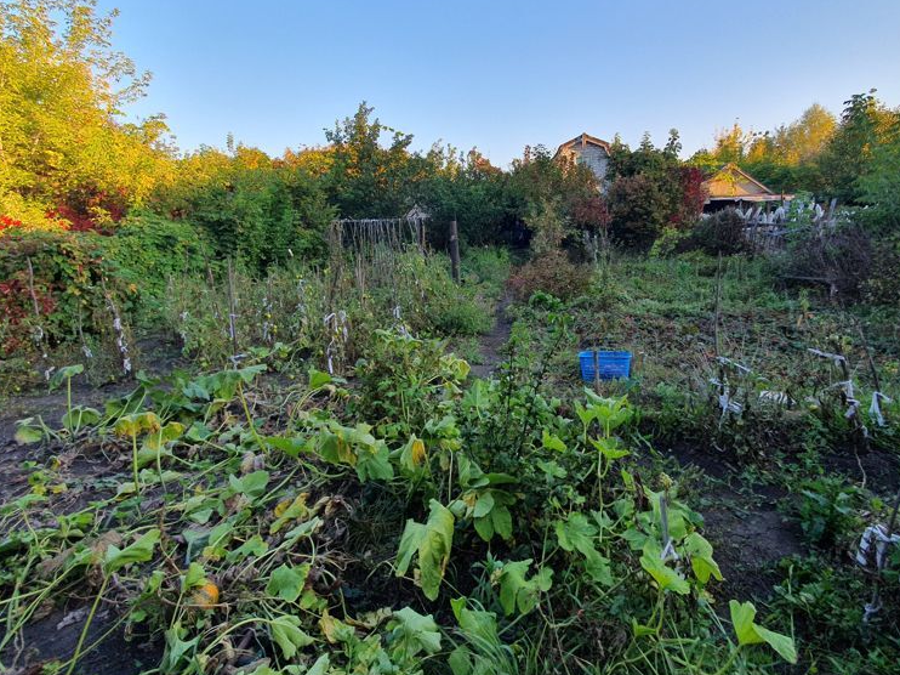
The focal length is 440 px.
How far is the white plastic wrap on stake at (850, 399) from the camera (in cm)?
228.3
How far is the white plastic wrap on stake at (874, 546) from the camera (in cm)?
135.6
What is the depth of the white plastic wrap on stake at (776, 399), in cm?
244.5
